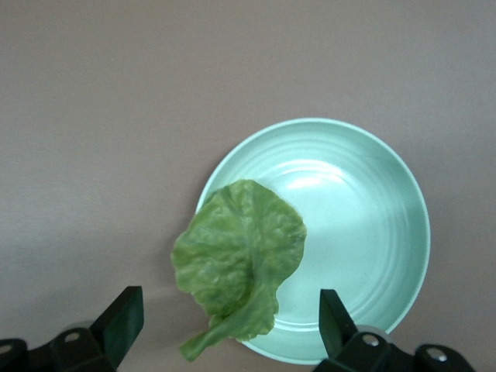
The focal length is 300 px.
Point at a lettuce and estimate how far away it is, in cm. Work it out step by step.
Position in the image: (240, 247)
Opposite edges: (172, 250), (275, 293)
Apparent size = √((275 − 172)² + (293 − 250)²) = 112 px
Real size ≈ 8.6 cm
Distance from the camera = focal length × real size ÷ apparent size = 300 × 8.6 ÷ 112 = 23.0 cm
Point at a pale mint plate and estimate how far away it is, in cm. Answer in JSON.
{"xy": [355, 194], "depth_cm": 26.9}
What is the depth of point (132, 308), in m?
0.138
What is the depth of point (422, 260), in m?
0.254
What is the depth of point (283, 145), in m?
0.251
